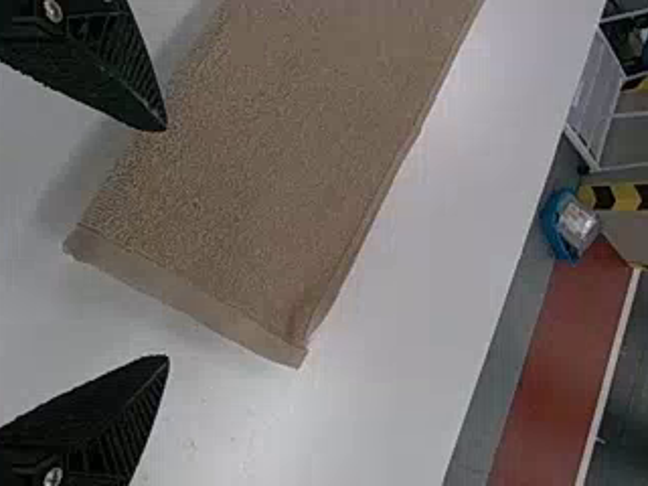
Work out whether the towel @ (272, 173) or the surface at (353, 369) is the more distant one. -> The surface at (353, 369).
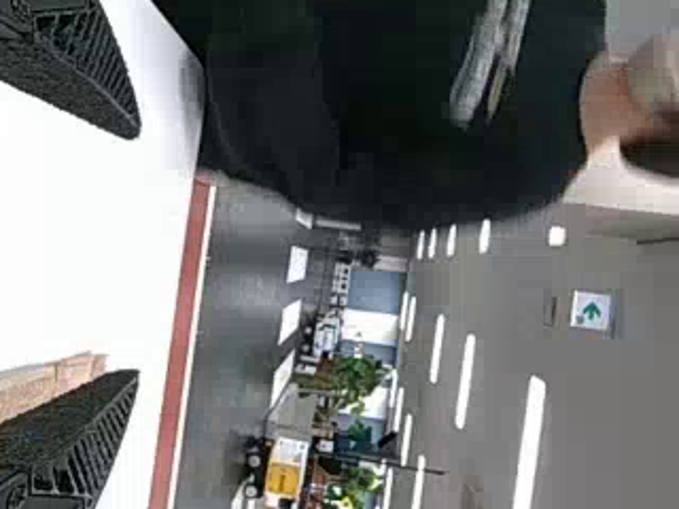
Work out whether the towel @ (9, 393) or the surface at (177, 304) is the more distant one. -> The surface at (177, 304).
